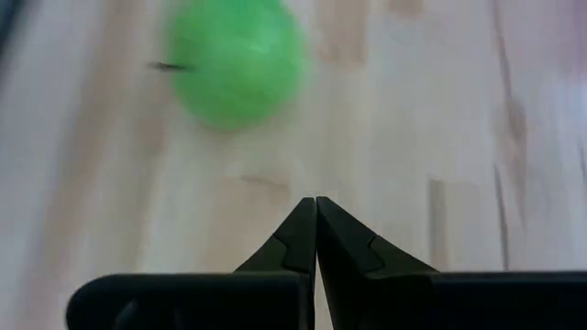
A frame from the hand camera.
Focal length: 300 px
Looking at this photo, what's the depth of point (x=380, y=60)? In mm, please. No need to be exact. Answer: 216 mm.
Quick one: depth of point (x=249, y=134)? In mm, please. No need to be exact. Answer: 203 mm.
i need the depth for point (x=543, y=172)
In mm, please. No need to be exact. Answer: 189 mm.
